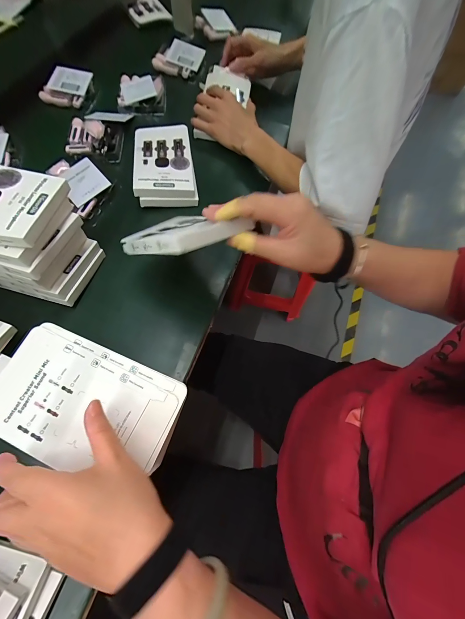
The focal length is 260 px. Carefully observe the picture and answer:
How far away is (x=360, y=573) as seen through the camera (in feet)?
0.893

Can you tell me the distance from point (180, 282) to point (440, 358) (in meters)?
0.366

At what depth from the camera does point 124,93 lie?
1.809 feet

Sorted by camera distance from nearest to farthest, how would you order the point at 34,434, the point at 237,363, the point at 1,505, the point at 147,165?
the point at 1,505, the point at 34,434, the point at 147,165, the point at 237,363

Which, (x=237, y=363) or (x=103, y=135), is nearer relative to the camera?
(x=103, y=135)

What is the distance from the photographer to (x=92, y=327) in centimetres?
38.7

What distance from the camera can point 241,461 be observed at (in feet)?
2.943

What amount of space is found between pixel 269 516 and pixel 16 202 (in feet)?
1.814

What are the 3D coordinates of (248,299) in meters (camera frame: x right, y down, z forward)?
(0.066, -0.042, 1.098)

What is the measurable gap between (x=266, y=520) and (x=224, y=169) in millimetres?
648

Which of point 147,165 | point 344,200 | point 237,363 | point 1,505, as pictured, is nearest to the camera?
point 1,505

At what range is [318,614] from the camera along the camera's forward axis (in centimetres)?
32.3

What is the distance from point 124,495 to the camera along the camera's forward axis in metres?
0.211

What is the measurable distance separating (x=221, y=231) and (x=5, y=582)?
395 mm

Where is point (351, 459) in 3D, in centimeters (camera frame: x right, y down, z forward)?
(14.2, 17.9, 31.2)

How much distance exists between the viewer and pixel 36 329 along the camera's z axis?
12.36 inches

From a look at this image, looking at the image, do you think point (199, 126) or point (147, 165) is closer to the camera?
point (147, 165)

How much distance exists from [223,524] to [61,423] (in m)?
0.289

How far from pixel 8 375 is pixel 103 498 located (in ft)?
0.641

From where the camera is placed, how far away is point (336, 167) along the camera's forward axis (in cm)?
36.6

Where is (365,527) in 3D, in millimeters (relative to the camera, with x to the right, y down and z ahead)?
(141, 230, 276)

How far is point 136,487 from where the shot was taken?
22.0 centimetres

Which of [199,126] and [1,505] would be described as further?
[199,126]
